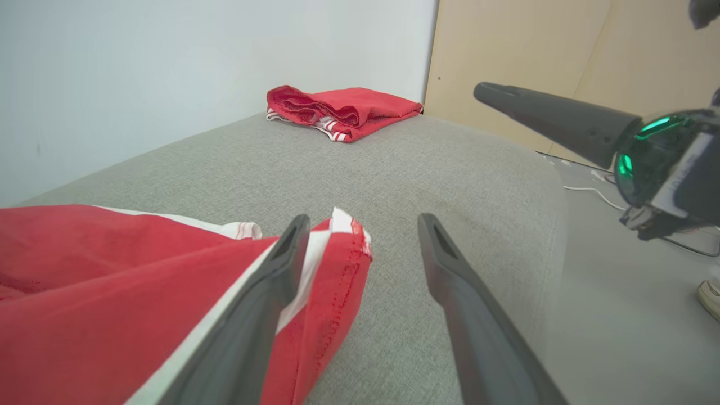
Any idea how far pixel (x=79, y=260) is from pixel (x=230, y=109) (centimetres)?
51.1
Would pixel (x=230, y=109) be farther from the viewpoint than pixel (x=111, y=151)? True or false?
True.
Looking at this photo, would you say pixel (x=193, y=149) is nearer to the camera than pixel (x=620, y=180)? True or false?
False.
